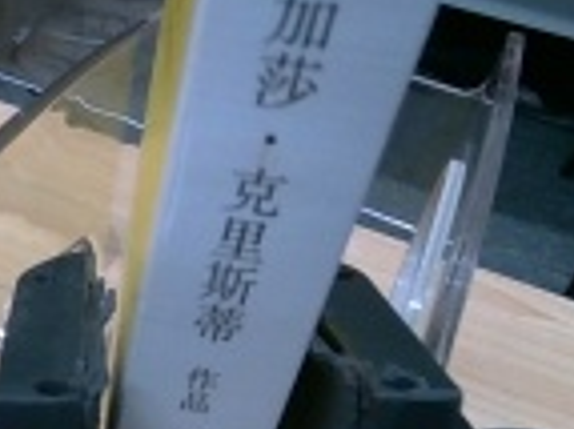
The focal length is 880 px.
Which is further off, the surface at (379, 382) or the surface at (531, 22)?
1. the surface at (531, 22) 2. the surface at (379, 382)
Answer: 1. the surface at (531, 22)
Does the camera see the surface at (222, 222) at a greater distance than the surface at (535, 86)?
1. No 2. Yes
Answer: 1. No
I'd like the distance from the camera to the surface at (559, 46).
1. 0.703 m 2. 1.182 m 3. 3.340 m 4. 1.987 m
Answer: 4. 1.987 m
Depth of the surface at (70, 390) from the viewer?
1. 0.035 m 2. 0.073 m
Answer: 2. 0.073 m
